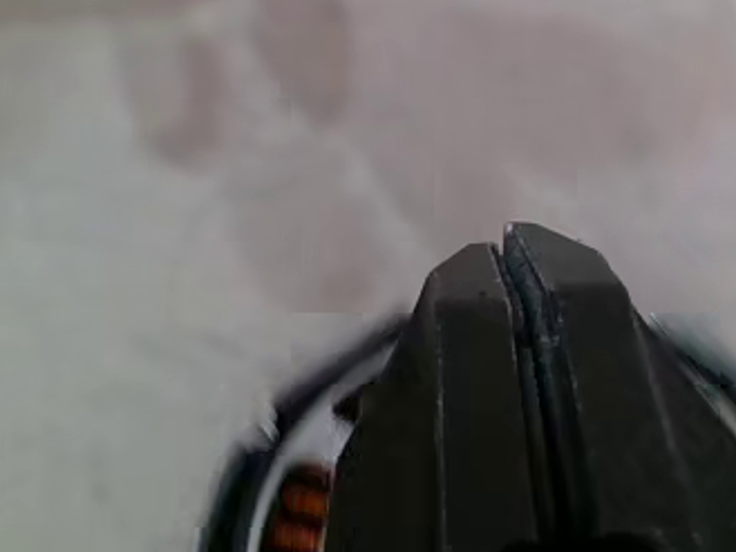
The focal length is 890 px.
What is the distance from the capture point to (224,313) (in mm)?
191

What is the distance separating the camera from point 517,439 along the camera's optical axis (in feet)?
0.214

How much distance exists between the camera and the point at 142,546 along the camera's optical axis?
0.524 feet

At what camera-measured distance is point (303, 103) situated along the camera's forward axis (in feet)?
0.765

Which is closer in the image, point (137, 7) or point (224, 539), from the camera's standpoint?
point (224, 539)

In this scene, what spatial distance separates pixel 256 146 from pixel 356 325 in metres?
0.063

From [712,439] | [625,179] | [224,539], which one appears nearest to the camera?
[712,439]

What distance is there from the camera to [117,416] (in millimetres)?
177

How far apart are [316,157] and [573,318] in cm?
15.4

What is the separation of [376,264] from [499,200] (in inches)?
1.33

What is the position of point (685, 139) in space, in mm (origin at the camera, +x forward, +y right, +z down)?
(213, 79, -34)

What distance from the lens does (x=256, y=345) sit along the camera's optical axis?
0.608ft

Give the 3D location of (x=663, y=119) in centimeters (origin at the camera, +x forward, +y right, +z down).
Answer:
(21.7, 7.5, -4.0)

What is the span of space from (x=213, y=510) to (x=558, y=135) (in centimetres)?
12.6

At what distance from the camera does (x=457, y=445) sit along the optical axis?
0.065m

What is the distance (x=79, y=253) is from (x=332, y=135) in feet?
0.220

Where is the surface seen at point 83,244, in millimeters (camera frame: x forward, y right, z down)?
(207, -65, -7)

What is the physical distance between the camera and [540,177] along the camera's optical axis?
20.9 centimetres

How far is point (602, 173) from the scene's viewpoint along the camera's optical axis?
20.8cm

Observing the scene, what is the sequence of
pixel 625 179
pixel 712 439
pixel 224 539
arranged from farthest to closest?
pixel 625 179, pixel 224 539, pixel 712 439

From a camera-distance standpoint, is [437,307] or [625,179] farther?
[625,179]

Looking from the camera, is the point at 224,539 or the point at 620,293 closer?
the point at 620,293

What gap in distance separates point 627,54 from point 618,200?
0.177 ft
